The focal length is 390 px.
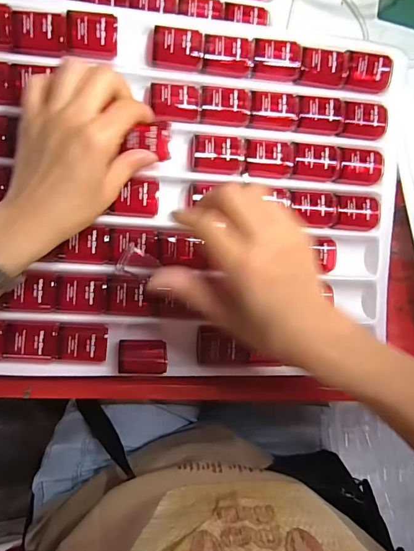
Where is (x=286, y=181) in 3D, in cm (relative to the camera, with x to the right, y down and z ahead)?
(7.1, -8.5, 36.9)

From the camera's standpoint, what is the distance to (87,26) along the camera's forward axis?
308mm

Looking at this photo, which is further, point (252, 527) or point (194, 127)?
point (194, 127)

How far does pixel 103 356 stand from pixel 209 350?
0.091 m

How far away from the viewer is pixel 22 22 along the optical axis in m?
0.297

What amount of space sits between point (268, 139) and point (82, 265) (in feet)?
0.645

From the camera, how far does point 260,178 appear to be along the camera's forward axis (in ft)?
1.163

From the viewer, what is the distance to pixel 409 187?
1.316 feet

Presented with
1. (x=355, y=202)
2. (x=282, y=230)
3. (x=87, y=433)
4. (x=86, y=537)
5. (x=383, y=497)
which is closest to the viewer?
(x=282, y=230)

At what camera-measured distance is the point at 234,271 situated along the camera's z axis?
0.234 m

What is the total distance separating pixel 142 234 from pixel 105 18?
0.173m

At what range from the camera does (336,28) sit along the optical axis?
0.410 m

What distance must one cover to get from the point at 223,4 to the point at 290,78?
0.091 m

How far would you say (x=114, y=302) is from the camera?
32.1cm

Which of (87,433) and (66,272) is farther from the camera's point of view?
(87,433)

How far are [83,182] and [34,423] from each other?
2.188 feet

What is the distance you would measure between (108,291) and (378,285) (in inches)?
9.82

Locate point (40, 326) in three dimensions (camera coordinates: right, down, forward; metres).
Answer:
(-0.134, 0.041, 0.304)

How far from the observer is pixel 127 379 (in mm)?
370

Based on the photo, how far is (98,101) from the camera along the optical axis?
0.258 meters

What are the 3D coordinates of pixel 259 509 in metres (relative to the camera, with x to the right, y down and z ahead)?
(0.037, 0.172, 0.293)

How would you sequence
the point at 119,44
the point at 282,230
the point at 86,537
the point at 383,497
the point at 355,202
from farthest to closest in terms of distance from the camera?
1. the point at 383,497
2. the point at 355,202
3. the point at 119,44
4. the point at 86,537
5. the point at 282,230

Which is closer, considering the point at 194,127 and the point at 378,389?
the point at 378,389
